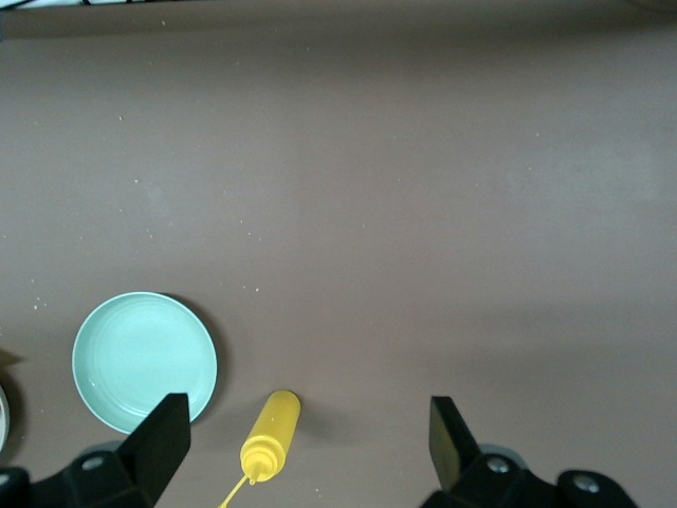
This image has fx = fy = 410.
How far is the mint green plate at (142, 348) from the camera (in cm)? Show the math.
Actual size ≈ 19.4 cm
Edge pixels: (73, 373), (212, 347)
Size in the image = √((212 - 73)² + (373 - 347)²) = 141 px
Distance = focal length × actual size / size in the image = 410 × 19.4 / 141 = 56.4 cm
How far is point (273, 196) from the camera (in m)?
0.554
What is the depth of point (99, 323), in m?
0.557
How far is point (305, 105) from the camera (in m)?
0.546
